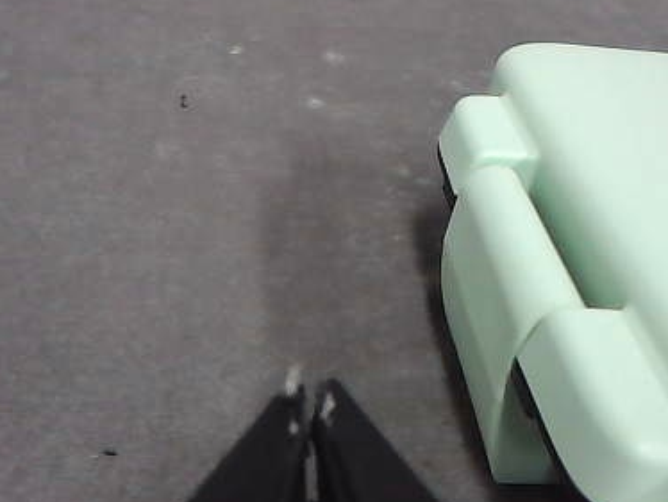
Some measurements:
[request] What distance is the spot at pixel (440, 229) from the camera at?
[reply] 372 millimetres
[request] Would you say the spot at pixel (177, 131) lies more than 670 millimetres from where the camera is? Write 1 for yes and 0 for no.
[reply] 0
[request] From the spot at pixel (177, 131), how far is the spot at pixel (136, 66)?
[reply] 81 millimetres
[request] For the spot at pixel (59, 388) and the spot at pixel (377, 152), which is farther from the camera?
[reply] the spot at pixel (377, 152)
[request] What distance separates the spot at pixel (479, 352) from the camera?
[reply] 259 millimetres
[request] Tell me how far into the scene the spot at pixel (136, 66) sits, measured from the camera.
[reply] 471 millimetres
